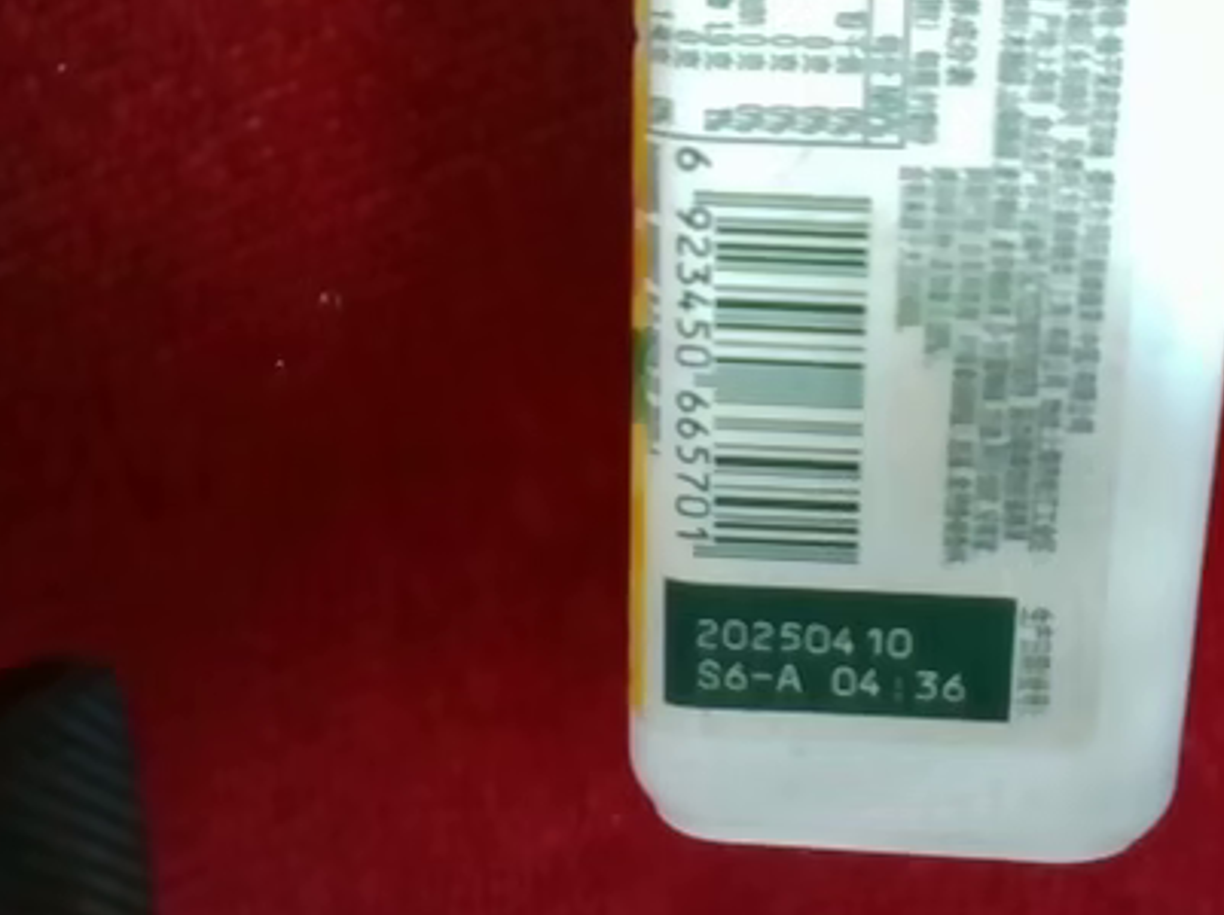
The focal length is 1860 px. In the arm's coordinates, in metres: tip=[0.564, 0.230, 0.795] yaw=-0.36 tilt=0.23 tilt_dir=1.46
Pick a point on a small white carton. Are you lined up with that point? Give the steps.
Small white carton: at (932, 327)
Where the gripper would land: (881, 699)
Offset right in the image ≈ 0.004 m
Offset up in the image ≈ 0.026 m
Image right, in the arm's axes = (cos(yaw), sin(yaw)) = (cos(-0.36), sin(-0.36)) = (0.936, -0.352)
Image up, in the arm's axes = (-sin(yaw), cos(yaw)) = (0.352, 0.936)
Move = offset right · image right + offset up · image up = 0.004 · (0.936, -0.352) + 0.026 · (0.352, 0.936) = (0.013, 0.023) m
New position = tip + move = (0.564, 0.230) + (0.013, 0.023) = (0.577, 0.253) m
Length of the move = √(0.013² + 0.023²) = 0.026 m
Lined up (within 0.02 m)? 0.026 ≥ 0.02, so no
